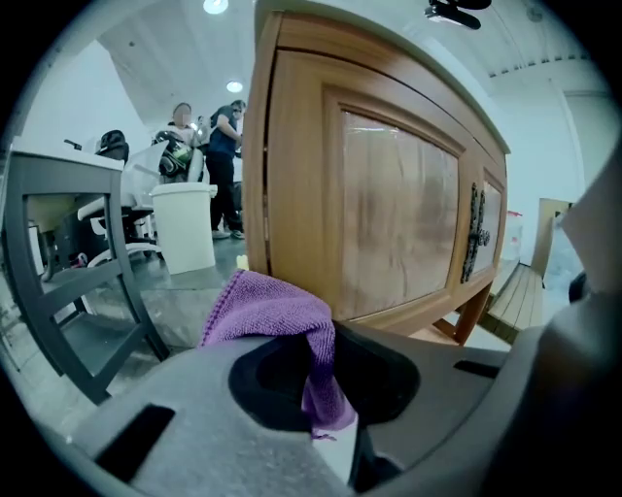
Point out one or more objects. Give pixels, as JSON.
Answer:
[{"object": "purple microfibre cloth", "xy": [276, 314]}]

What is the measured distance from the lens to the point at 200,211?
0.543 metres

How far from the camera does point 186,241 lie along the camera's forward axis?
52.0 cm

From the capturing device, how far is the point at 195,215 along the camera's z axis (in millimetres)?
530

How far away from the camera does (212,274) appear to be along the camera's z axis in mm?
542

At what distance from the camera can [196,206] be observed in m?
0.525

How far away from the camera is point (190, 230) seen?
1.726 feet
